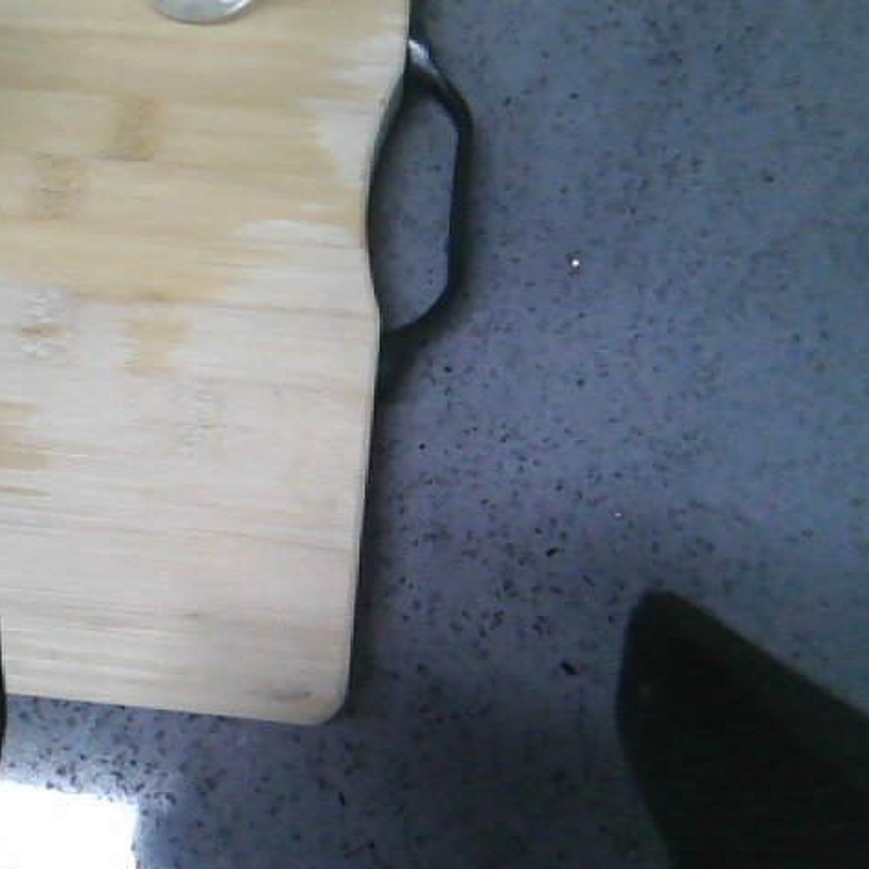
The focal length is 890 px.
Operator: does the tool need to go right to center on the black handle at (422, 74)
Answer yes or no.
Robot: yes
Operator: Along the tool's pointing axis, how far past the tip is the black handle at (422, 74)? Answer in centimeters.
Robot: 17.8
